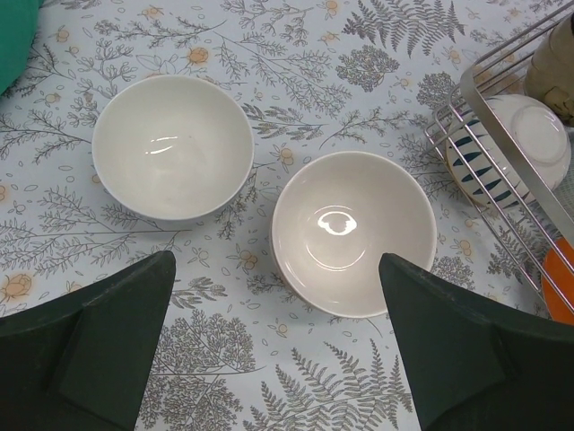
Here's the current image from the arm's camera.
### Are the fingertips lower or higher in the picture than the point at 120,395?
In the picture, the fingertips appear higher than the point at 120,395.

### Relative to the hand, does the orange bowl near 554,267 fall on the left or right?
Right, as far as I can tell.

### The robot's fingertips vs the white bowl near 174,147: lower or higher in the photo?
In the photo, the robot's fingertips appear lower than the white bowl near 174,147.

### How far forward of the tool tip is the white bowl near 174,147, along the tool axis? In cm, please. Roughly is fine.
About 16 centimetres.

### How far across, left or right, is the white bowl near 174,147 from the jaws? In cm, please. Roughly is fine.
About 9 centimetres left, I think.

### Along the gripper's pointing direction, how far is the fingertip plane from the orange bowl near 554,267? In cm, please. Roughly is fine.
About 9 centimetres along the axis.

